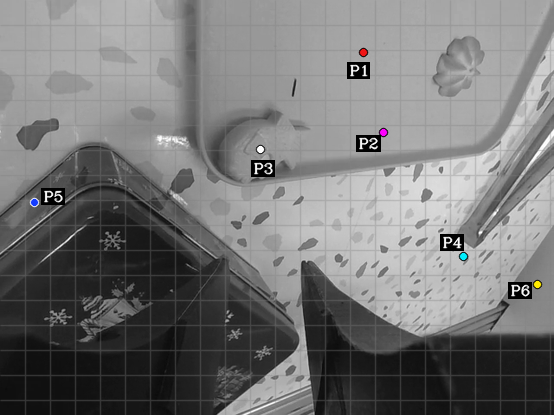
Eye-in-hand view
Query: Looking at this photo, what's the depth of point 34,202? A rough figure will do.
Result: 0.15 m
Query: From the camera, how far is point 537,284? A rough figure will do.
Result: 0.65 m
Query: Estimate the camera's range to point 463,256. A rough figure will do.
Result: 0.47 m
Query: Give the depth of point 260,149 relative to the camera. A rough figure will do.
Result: 0.19 m
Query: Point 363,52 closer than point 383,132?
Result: Yes
